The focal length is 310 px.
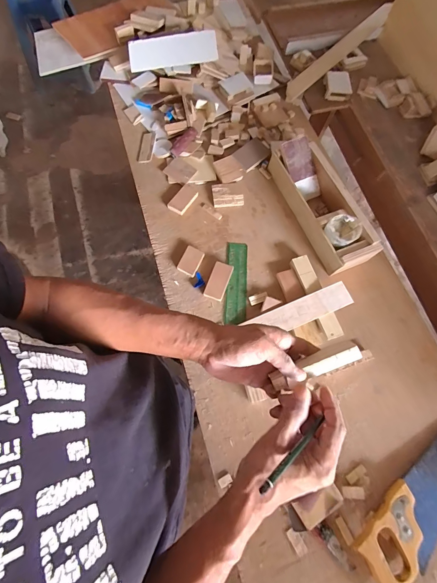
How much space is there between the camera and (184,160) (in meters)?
0.770

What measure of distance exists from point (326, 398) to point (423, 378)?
44.0 centimetres

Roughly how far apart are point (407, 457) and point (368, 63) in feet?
3.292

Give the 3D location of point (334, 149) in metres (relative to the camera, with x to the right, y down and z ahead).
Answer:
(0.669, -0.835, 1.719)

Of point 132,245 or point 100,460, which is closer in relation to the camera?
point 100,460

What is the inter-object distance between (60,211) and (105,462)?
149.3 cm

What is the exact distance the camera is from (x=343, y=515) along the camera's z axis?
62.0cm

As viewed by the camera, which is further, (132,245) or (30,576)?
(132,245)

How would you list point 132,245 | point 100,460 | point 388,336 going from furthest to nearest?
point 132,245 → point 388,336 → point 100,460

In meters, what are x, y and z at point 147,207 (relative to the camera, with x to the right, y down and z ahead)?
(-0.177, -0.215, 0.741)

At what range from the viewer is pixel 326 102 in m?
0.837

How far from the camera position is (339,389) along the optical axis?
0.666 m

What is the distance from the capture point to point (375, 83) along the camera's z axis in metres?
0.837

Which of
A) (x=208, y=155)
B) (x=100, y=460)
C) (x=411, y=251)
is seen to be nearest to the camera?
(x=100, y=460)

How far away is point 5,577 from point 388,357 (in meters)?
0.698

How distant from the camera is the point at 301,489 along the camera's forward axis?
0.343 meters

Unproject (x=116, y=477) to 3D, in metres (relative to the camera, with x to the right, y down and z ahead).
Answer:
(-0.093, 0.163, 0.303)

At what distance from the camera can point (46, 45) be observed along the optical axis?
0.873m

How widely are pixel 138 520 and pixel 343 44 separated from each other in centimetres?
116.2

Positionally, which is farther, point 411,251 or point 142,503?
point 411,251

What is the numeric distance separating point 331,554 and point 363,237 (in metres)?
0.574

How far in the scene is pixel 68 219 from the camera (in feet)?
4.915

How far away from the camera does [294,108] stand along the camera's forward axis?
0.847 metres
